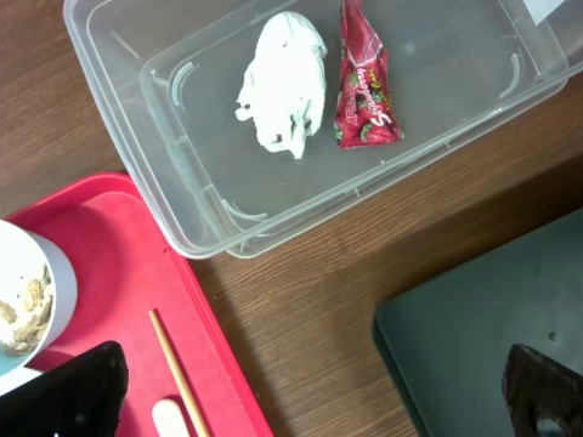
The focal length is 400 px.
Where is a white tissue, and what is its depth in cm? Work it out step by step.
Pixel: (282, 79)
Edge pixels: (246, 71), (324, 94)
Span in pixels = sqrt((324 - 246)**2 + (94 - 71)**2) = 81 px
Actual span ~ 6.3 cm
Distance from the camera = focal length * actual span / span in pixels = 400 * 6.3 / 81 = 31.1 cm
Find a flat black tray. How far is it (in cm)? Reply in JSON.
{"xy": [513, 316], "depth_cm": 31.5}
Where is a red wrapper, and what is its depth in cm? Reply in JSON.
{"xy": [364, 79], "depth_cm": 31.4}
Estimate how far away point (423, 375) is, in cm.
31.5
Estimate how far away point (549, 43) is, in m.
0.324
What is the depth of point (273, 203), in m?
0.323
